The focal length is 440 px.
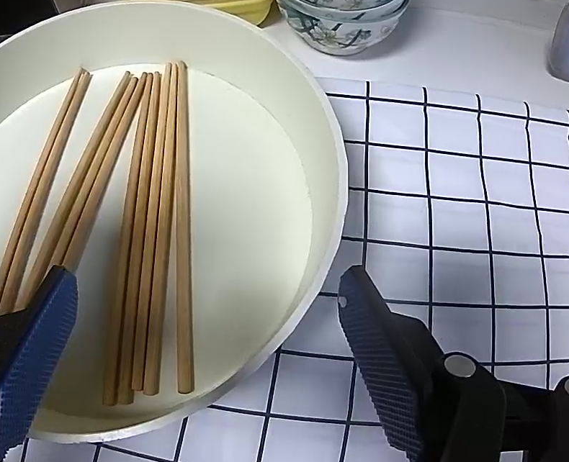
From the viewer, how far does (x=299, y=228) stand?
0.269 metres

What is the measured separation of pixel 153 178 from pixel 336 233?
0.437ft

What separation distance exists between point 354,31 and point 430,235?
0.162m

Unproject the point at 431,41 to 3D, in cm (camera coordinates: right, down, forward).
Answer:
(14.8, -17.5, 38.2)

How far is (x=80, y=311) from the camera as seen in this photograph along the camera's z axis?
0.241m

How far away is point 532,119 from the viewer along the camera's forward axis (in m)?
0.323

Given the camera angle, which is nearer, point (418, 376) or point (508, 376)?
point (418, 376)

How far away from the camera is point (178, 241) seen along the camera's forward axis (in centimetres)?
26.0

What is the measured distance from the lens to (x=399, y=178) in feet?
1.026

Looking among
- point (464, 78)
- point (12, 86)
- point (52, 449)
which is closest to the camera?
point (52, 449)

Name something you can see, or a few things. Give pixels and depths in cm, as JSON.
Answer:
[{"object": "chopsticks", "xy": [127, 226], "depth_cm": 26.2}, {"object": "white dish", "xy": [320, 140], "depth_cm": 24.8}, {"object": "checked cloth", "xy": [529, 255], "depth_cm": 29.2}]

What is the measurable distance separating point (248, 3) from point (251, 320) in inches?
10.23

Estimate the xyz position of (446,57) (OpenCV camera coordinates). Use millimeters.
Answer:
(158, -154, 374)

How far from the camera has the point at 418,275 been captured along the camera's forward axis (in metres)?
0.284

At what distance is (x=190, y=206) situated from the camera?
0.273m

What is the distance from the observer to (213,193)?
277 millimetres

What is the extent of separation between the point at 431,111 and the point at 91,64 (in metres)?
0.272
